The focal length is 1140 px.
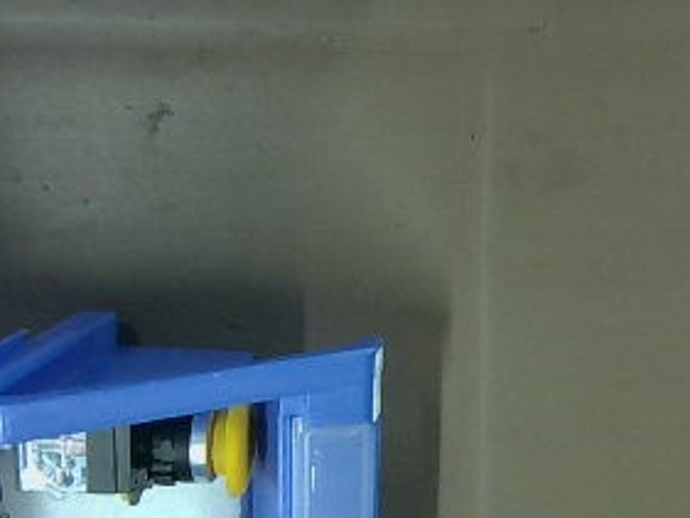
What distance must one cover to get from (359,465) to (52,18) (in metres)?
0.198

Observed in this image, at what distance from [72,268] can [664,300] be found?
22.7cm

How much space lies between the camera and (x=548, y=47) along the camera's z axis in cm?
42.2

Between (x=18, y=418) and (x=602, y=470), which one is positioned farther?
(x=602, y=470)

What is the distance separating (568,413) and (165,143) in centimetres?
18.5

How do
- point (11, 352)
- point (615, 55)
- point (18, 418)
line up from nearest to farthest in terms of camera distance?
point (18, 418), point (11, 352), point (615, 55)

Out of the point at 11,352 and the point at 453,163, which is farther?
the point at 453,163

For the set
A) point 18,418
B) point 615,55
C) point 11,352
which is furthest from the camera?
point 615,55

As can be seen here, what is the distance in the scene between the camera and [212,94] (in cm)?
43.7

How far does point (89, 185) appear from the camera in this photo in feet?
1.463

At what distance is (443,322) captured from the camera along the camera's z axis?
44.0 cm

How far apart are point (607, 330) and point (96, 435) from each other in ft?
0.631

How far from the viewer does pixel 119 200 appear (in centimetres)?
44.6

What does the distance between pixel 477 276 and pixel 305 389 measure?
9.8 centimetres

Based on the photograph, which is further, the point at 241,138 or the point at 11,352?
the point at 241,138

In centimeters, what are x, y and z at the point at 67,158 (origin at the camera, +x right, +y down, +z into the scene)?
(-10.2, -3.7, 44.5)

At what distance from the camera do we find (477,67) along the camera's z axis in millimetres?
425

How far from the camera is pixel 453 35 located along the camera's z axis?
42.4 cm

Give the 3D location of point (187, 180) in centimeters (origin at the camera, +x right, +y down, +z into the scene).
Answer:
(-5.8, -2.9, 44.2)

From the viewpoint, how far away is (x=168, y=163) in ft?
1.450

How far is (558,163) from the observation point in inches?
16.81

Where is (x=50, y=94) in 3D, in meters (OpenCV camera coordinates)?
(-0.107, -0.060, 0.443)

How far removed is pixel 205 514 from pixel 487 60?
201 millimetres
